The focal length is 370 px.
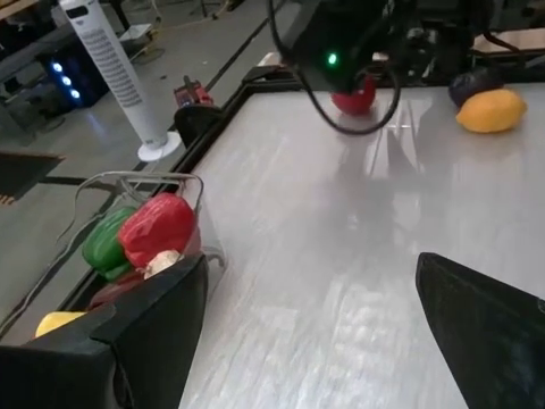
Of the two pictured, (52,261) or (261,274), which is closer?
(261,274)

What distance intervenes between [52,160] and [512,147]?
3.117 m

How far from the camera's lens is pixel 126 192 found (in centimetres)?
43.2

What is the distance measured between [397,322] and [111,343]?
312mm

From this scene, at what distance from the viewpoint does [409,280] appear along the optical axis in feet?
1.160

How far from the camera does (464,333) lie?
0.082 metres

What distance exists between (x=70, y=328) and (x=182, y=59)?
4.088 meters

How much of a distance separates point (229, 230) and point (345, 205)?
0.148m

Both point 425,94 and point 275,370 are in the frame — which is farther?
point 425,94

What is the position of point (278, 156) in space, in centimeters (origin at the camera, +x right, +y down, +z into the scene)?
(1.0, -7.2, 55.5)

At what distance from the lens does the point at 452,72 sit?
1.836ft

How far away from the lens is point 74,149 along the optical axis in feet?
9.465

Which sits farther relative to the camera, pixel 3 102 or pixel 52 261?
pixel 3 102

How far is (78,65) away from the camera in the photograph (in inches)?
127.02

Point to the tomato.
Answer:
[353, 97]

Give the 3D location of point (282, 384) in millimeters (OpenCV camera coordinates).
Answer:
(8, 154, 312)

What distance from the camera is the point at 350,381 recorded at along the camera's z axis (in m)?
0.300

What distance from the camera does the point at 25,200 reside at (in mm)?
2520
